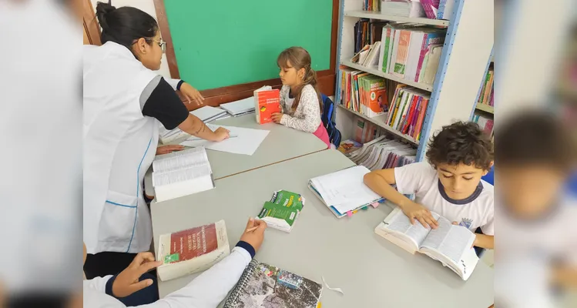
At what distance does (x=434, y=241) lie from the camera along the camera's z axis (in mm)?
838

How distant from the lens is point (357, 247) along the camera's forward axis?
0.89m

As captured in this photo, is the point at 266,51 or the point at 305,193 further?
the point at 266,51

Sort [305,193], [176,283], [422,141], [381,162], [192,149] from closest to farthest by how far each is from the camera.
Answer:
[176,283] → [305,193] → [192,149] → [422,141] → [381,162]

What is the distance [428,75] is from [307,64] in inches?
26.1

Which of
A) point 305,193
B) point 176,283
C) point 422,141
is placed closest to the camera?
point 176,283

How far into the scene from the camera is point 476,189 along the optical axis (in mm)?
1021

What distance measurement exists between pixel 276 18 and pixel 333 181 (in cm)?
129

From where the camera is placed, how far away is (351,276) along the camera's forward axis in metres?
0.80

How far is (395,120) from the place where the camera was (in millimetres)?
2008

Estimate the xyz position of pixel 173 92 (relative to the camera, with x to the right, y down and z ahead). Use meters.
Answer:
(-0.41, -0.22, 1.12)

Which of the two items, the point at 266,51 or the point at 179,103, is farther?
the point at 266,51

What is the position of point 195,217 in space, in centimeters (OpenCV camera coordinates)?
(-31, 21, 103)

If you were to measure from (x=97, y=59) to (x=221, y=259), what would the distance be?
2.42ft

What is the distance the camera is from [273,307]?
28.6 inches

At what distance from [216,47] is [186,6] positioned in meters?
0.27

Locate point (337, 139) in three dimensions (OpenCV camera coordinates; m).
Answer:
(0.33, -0.10, 2.11)

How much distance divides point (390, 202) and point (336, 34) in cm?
155

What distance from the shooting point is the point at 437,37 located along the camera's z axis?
1624mm

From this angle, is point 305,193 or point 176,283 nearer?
point 176,283

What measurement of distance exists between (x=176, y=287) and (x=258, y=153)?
73 cm

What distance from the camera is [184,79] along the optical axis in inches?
74.8

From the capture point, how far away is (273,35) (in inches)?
79.5
